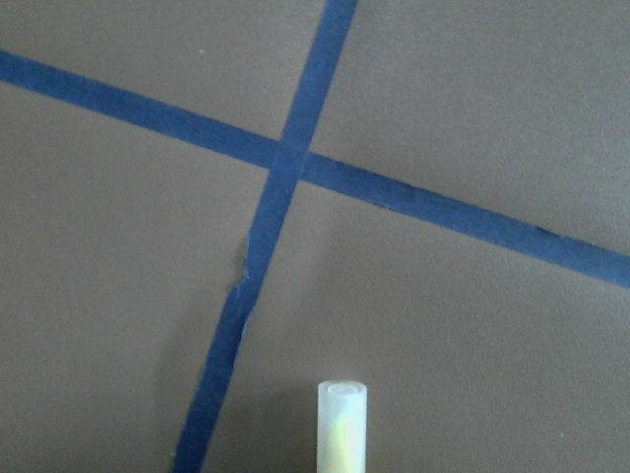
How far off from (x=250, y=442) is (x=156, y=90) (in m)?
0.124

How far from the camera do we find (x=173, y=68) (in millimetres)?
155

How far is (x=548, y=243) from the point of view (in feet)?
0.502

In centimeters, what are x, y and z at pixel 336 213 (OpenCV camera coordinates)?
(0.7, -0.7, 15.4)

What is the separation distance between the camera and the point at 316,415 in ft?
0.505

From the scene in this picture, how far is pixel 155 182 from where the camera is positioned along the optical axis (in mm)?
155

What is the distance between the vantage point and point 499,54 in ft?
0.503

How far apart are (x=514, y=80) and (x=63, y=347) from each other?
17.8 cm

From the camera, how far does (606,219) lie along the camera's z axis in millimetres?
153

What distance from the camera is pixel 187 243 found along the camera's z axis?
0.155 metres

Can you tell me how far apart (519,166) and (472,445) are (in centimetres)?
9.6

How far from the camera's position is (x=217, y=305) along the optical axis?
0.507 ft

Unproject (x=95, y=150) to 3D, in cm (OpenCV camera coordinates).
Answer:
(-7.5, -2.9, 15.5)

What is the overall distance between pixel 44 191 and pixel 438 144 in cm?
13.5

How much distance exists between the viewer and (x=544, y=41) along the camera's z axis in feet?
0.502

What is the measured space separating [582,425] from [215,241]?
0.139 m

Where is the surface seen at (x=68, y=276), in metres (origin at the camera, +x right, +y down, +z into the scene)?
(-0.085, 0.014, 0.155)

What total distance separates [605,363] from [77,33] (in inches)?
8.33
